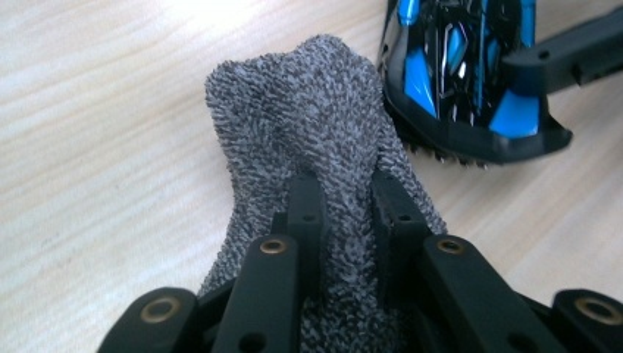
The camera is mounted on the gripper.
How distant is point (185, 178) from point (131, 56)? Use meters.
Approximately 0.066m

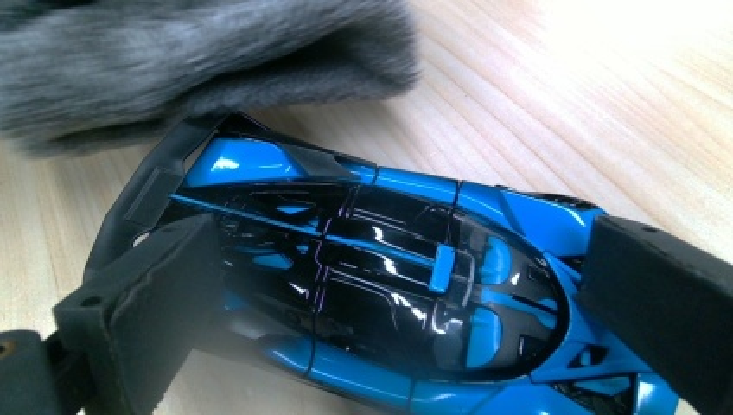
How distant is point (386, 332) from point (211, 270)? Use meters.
Approximately 0.041m

